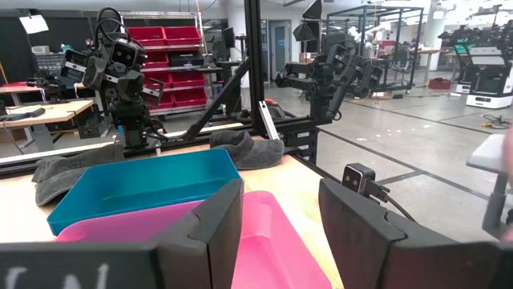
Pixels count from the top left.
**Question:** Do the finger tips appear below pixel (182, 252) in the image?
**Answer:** No.

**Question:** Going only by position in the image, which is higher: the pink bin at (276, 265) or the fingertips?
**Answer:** The fingertips.

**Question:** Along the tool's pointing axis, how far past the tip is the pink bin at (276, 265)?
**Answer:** Approx. 15.7 centimetres.

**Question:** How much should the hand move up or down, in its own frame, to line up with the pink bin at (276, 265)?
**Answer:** 19.3 centimetres down.

